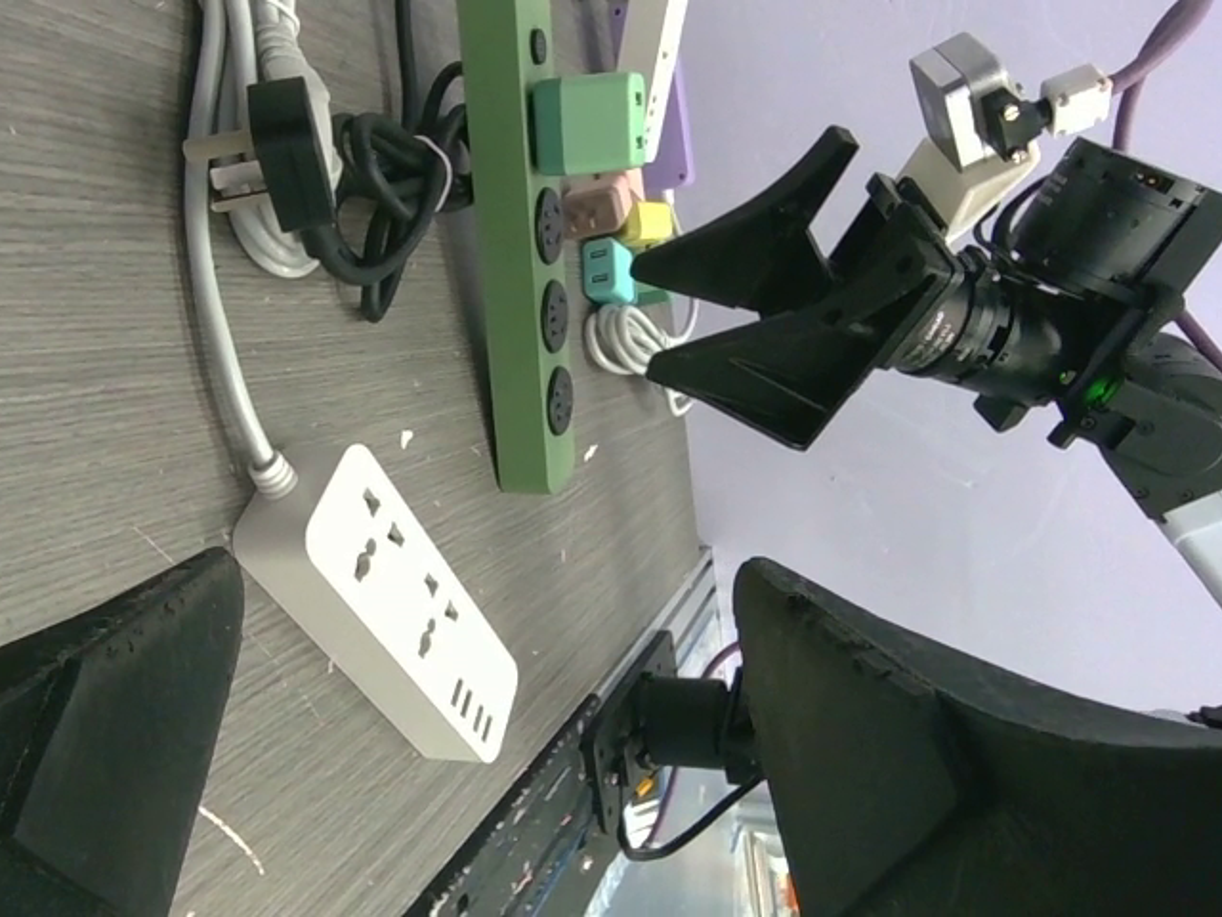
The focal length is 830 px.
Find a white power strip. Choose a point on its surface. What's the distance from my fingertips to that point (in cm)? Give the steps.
Where the fingertips would meet: pixel (484, 563), depth ≈ 14.9 cm
White power strip: pixel (338, 553), depth ≈ 26.9 cm
Forward = object depth − fingertip depth = 26.9 − 14.9 = 12.0 cm
Right of the fingertips ≈ -4.9 cm
Down from the fingertips ≈ 1.1 cm
Straight-line distance = √(forward² + right² + down²) = √(12.0² + (-4.9)² + 1.1²) = 13.0 cm
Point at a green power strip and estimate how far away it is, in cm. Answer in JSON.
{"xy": [506, 37], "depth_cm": 35.6}
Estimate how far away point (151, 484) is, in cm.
24.2
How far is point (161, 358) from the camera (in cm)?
24.8
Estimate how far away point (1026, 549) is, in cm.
75.0
